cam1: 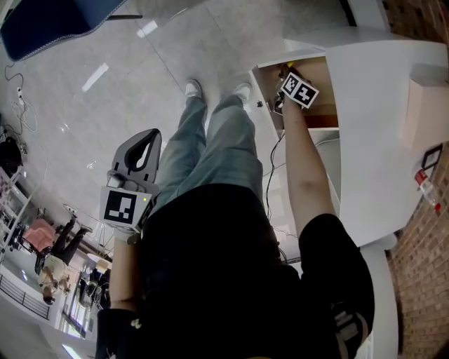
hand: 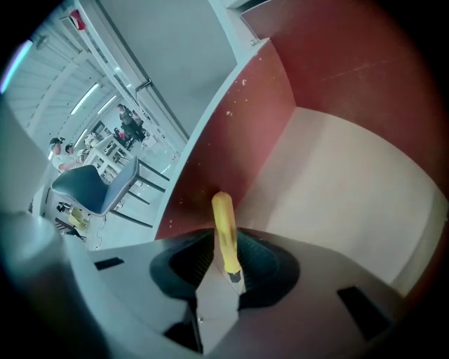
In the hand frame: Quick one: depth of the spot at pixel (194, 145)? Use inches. 2.7 inches
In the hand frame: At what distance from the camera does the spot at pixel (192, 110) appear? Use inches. 14.7 inches
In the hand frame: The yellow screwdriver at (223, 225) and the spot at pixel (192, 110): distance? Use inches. 17.3 inches
